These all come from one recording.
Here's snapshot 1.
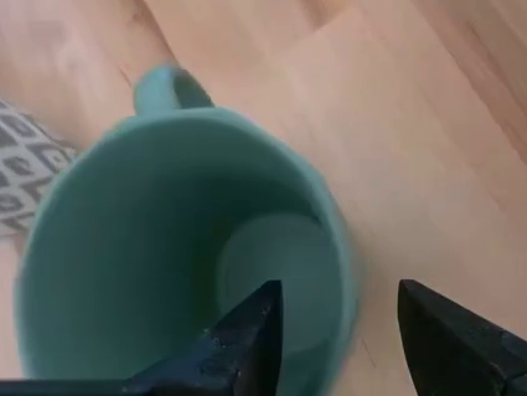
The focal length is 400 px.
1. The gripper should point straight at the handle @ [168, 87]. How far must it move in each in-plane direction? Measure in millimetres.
52 left; 52 up
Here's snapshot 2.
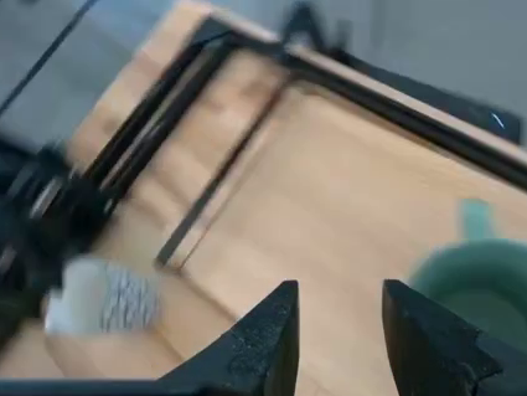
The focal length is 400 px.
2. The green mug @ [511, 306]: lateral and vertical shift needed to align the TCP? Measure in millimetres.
126 right; 87 down
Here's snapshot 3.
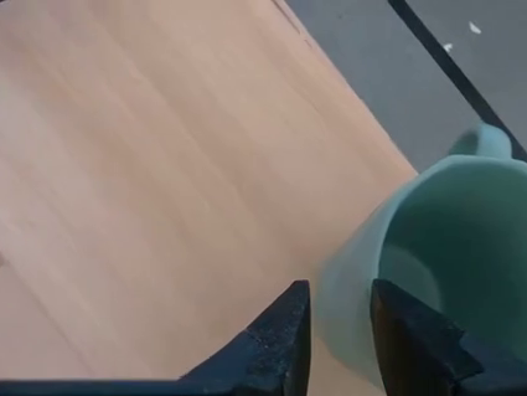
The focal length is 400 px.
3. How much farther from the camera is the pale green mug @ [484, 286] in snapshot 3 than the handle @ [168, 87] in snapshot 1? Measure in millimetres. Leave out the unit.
73
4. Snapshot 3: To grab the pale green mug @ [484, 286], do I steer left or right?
right
